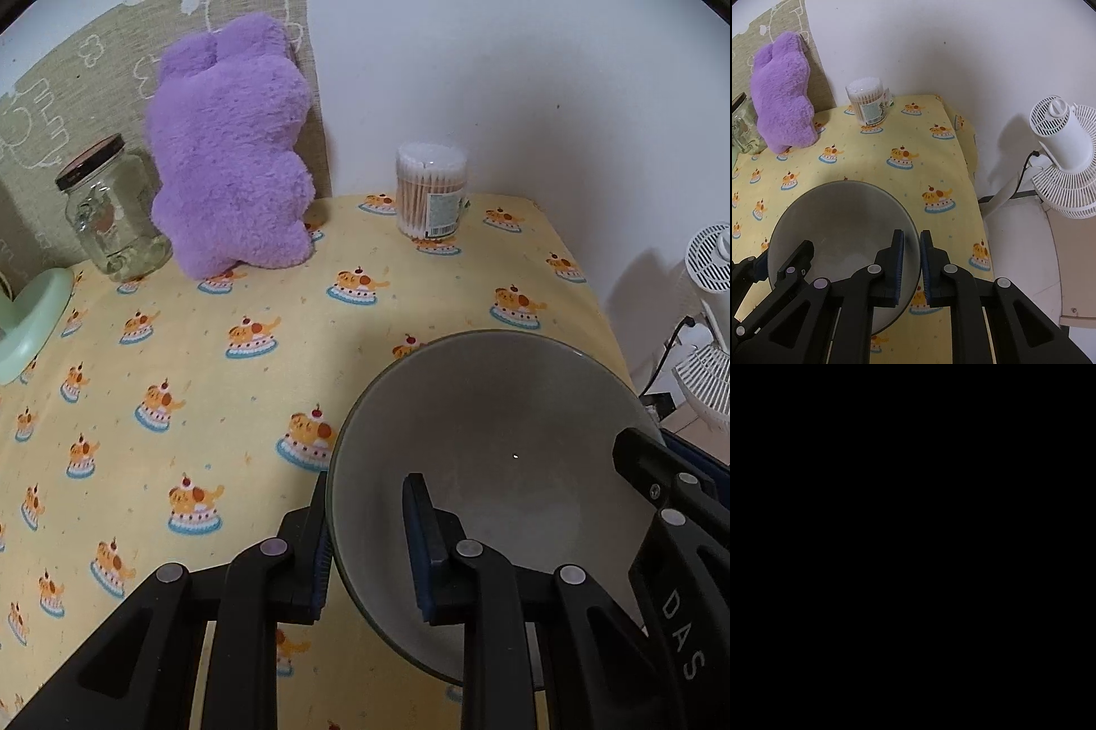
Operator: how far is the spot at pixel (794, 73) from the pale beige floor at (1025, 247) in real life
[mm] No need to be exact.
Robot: The distance from the pale beige floor at (1025, 247) to the spot at pixel (794, 73) is 1206 mm.
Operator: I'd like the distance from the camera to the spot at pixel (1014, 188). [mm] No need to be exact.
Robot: From where the picture was taken, the spot at pixel (1014, 188) is about 405 mm away.
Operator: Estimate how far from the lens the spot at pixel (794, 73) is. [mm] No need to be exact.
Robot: From the viewpoint of this photo, the spot at pixel (794, 73) is 174 mm away.
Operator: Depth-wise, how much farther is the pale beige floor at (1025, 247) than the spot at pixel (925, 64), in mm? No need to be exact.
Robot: From the camera, the pale beige floor at (1025, 247) is more distant than the spot at pixel (925, 64) by 553 mm.
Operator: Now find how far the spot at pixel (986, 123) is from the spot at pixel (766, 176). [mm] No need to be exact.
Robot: The distance of the spot at pixel (766, 176) from the spot at pixel (986, 123) is about 523 mm.
